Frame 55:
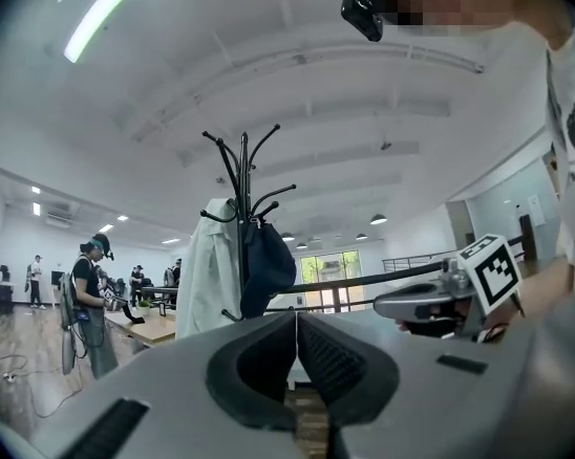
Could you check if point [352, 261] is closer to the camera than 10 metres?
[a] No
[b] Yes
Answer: [b] Yes
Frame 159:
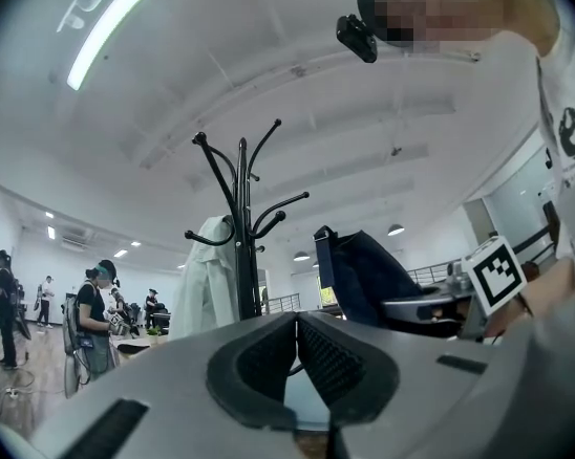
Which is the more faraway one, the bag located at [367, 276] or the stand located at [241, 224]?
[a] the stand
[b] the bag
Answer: [a] the stand
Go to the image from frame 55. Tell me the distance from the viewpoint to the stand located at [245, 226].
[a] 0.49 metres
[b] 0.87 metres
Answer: [a] 0.49 metres
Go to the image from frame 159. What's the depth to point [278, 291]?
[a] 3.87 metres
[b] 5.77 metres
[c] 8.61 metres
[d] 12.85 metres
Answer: [b] 5.77 metres
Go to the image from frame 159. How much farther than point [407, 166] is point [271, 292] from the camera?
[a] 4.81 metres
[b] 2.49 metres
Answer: [b] 2.49 metres
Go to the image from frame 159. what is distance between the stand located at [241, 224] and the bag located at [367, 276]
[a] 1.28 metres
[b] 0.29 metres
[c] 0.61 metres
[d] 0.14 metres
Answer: [b] 0.29 metres
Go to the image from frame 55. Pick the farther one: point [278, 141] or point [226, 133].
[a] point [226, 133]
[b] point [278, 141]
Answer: [b] point [278, 141]
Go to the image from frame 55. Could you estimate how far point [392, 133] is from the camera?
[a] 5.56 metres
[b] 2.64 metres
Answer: [b] 2.64 metres
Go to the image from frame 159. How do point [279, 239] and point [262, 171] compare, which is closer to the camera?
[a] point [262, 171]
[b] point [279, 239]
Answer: [a] point [262, 171]
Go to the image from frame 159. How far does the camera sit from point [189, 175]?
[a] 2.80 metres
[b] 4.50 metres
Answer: [a] 2.80 metres
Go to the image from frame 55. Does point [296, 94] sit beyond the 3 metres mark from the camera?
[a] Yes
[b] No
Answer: [b] No
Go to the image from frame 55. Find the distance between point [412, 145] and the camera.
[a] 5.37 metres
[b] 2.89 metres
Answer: [b] 2.89 metres
